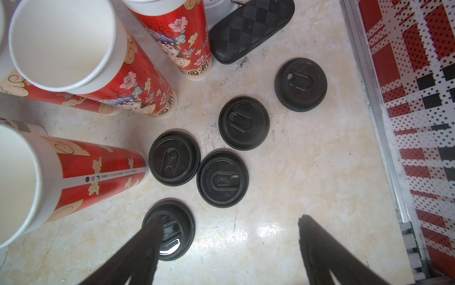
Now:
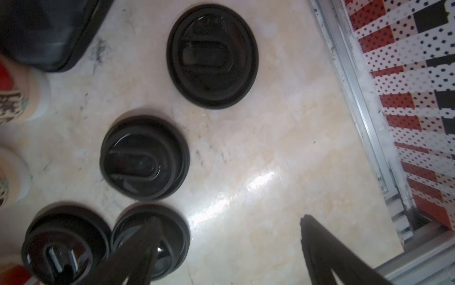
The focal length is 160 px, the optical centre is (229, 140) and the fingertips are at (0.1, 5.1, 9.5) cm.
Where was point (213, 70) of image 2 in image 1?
[300, 87]
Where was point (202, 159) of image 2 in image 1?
[274, 137]
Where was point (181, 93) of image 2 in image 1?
[276, 95]
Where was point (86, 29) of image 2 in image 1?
[246, 50]
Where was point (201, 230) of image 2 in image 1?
[256, 185]
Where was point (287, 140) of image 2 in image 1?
[332, 145]
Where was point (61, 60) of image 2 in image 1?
[229, 58]
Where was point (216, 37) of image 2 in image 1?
[309, 73]
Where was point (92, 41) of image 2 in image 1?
[243, 56]
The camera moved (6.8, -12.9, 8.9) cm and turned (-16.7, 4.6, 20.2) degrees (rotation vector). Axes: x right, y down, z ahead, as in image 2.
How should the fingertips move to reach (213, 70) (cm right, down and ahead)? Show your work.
In image 1: (300, 87)
Lens distortion: small
With the camera's turn undone = (300, 87) rotated by (16.7, -4.6, -20.2) degrees = (262, 7)
Shift in y = 7 - 70 = -63 px
Pixels from centre = 7 - 140 = -133 px
Depth = (focal length · move down - pixels from centre · move ahead) / shift = (160 · (-12.9) - (-133) · 8.9) / (-63) = (-2064 - (-1183.7)) / (-63) = -880.3 / (-63) = 14.0 cm
Right of the camera ≈ -1.3 cm
Down from the camera ≈ -5.7 cm
Offset = (right, down, depth) - fingertips = (-1.3, -5.7, 14.0) - (0.1, 5.1, 9.5) = (-1.4, -10.8, 4.5) cm
Would the fingertips close on that exact spot? no
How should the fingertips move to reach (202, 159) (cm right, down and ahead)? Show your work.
In image 1: (274, 137)
Lens distortion: small
With the camera's turn undone = (274, 137) rotated by (16.7, -4.6, -20.2) degrees = (251, 76)
Shift in y = 76 - 159 = -83 px
Pixels from centre = 76 - 140 = -64 px
Depth = (focal length · move down - pixels from centre · move ahead) / shift = (160 · (-12.9) - (-64) · 8.9) / (-83) = (-2064 - (-569.6)) / (-83) = -1494.4 / (-83) = 18.0 cm
Right of the camera = (x - centre x) · depth / focal length = (202 - 229) · 18.0 / 160 = -3.0 cm
Down from the camera = (y - centre y) · depth / focal length = (159 - 140) · 18.0 / 160 = 2.1 cm
Offset = (right, down, depth) - fingertips = (-3.0, 2.1, 18.0) - (0.1, 5.1, 9.5) = (-3.1, -3.0, 8.5) cm
Would the fingertips close on that exact spot? no
